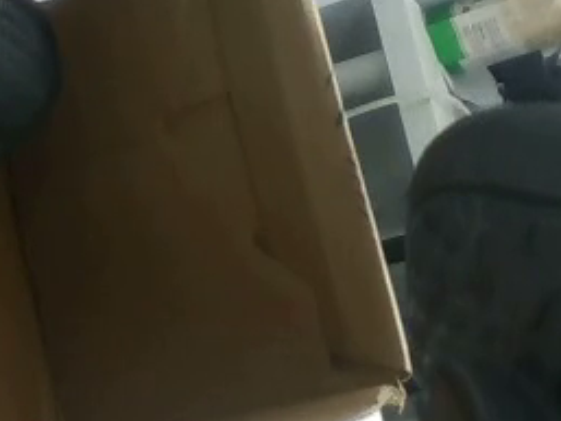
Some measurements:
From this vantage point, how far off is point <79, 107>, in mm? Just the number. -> 463
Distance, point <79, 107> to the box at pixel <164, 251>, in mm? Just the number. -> 61
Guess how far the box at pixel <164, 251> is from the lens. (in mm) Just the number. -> 450
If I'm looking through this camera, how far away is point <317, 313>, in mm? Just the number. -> 431
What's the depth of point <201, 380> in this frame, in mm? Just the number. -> 444
